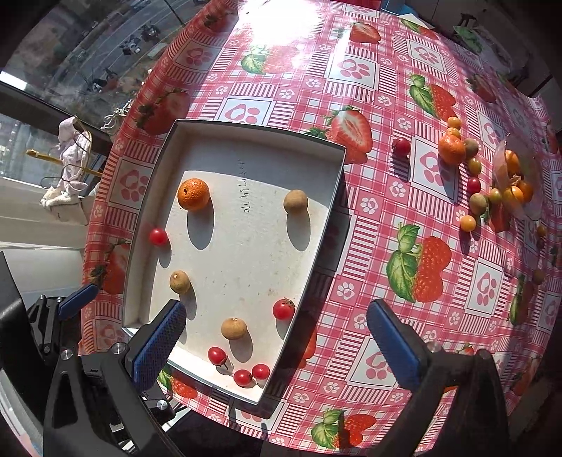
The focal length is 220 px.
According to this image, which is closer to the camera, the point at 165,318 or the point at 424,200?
the point at 165,318

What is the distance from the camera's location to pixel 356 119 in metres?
0.217

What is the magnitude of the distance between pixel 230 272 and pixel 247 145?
0.146 m

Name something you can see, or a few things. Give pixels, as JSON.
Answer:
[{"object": "clear plastic bag", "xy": [516, 182]}]

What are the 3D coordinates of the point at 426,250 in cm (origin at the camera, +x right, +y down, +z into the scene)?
(16.9, 1.1, 20.0)

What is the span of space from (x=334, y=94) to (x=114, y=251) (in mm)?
368

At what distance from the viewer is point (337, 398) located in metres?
0.208

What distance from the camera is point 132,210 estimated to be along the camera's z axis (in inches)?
9.99

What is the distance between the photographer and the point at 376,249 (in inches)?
8.28

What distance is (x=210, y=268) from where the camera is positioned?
0.236m

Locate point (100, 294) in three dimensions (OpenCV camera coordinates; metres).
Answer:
(-0.262, 0.081, 0.238)

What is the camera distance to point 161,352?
77 millimetres

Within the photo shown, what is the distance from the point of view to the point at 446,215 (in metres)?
0.196

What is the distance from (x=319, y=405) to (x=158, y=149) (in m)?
0.406

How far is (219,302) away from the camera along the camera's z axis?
9.19 inches

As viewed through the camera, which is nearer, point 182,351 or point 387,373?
point 387,373

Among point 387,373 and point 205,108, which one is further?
point 205,108

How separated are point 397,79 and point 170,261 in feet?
1.312
